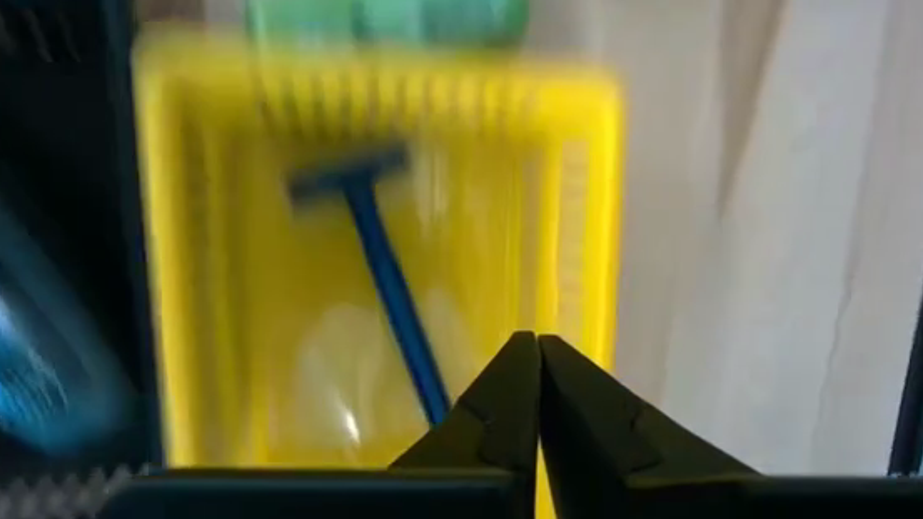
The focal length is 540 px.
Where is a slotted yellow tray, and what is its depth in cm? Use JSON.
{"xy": [284, 376], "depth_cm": 18.3}
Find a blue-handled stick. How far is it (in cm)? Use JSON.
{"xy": [351, 177], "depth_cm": 17.6}
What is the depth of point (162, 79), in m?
0.11
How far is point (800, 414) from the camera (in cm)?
25.2
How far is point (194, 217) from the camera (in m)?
0.13
